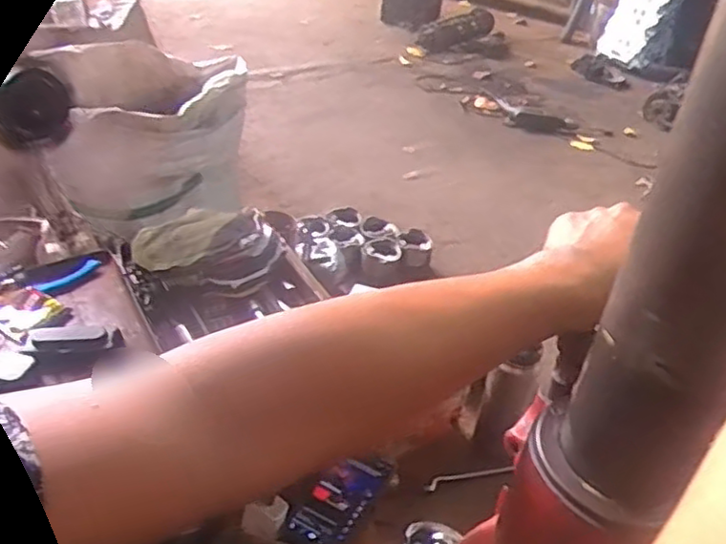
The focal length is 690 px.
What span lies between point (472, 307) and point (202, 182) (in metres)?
0.962

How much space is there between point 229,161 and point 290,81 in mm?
1651

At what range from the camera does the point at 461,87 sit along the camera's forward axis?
2.847 metres

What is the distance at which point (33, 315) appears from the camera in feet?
2.814

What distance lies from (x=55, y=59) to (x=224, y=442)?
108.9cm

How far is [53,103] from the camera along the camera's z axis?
949 millimetres

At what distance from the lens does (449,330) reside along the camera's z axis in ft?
1.228

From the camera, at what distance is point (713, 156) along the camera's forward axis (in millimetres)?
244

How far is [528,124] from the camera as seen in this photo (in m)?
2.507

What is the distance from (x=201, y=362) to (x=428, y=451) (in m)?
0.925

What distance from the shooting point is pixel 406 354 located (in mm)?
361

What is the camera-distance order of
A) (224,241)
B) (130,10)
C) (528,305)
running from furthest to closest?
1. (130,10)
2. (224,241)
3. (528,305)

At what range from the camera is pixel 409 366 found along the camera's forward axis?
362 millimetres

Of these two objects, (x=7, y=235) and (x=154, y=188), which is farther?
(x=154, y=188)

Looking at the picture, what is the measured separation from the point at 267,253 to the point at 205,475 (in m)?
0.664

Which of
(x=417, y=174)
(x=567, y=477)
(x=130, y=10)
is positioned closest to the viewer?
(x=567, y=477)

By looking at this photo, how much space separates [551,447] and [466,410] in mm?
902

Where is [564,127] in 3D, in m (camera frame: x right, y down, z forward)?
(0.709, -0.511, 2.419)

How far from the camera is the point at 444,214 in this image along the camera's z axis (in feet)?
6.564

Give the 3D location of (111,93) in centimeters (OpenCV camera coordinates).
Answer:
(-47.9, -34.1, 130.5)

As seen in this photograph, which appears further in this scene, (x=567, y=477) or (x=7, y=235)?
(x=7, y=235)

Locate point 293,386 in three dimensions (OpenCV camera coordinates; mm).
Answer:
(-33, 54, 325)

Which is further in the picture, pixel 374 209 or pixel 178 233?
pixel 374 209
